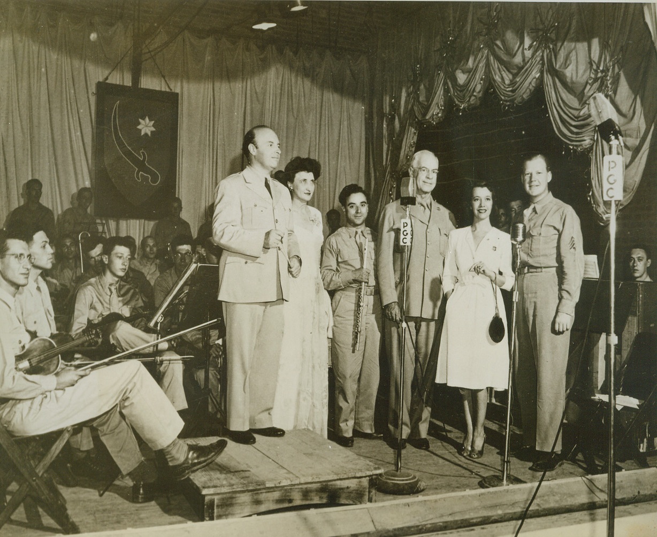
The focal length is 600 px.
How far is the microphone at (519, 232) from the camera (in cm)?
371.7
